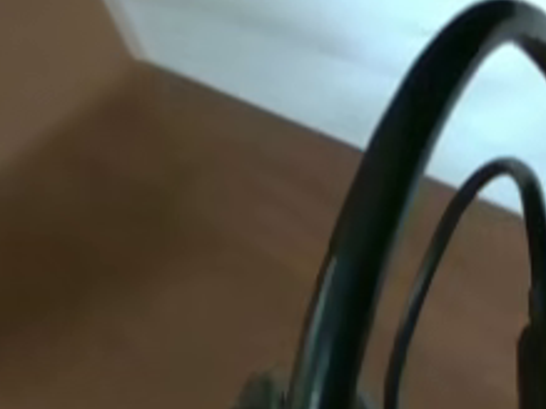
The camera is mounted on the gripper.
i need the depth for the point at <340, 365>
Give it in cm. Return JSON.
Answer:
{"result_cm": 7.8}
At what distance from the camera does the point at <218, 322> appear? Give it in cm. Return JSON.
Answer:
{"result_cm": 70.6}
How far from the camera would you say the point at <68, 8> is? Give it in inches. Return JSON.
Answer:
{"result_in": 38.3}
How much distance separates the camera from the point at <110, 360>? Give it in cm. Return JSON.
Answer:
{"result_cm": 71.3}
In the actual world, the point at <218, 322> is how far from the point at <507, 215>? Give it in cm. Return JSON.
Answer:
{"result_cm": 26.3}
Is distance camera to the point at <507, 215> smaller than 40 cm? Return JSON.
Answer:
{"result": false}
